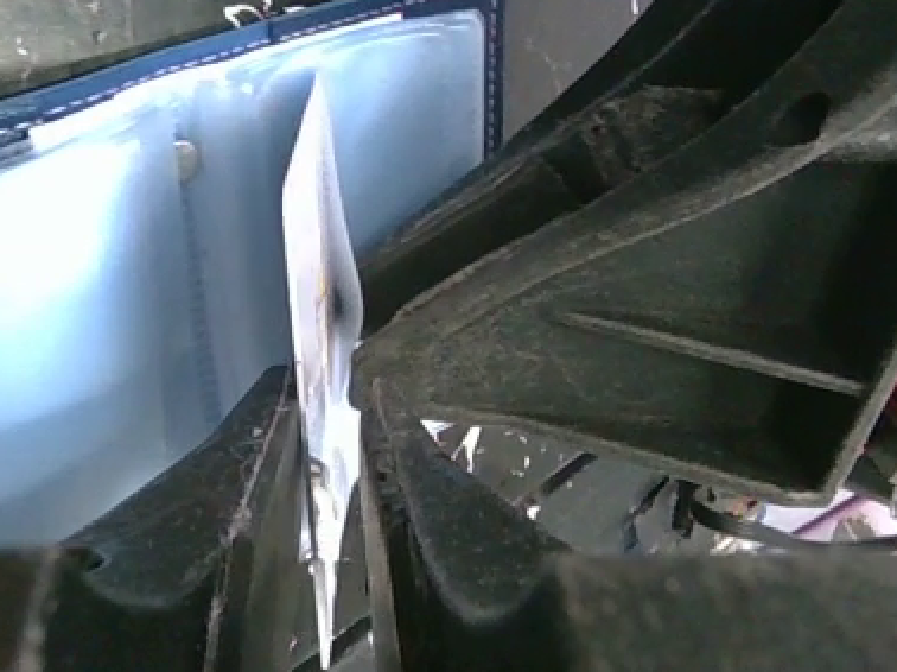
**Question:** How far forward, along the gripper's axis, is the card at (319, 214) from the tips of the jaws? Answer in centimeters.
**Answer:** 2.0cm

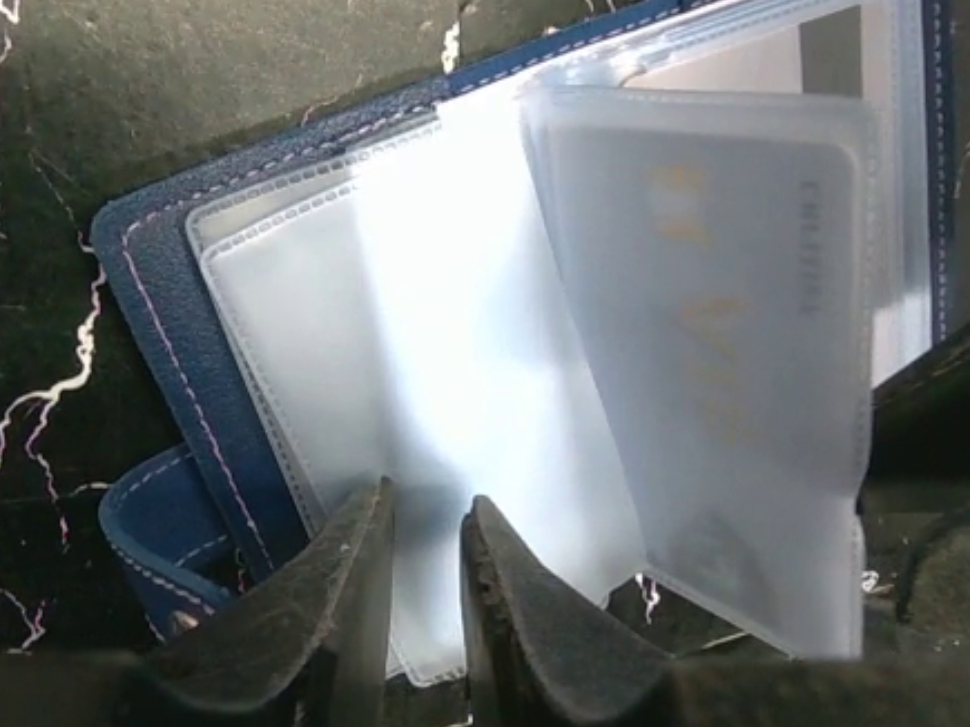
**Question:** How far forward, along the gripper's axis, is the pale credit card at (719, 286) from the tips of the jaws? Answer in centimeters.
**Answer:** 0.8cm

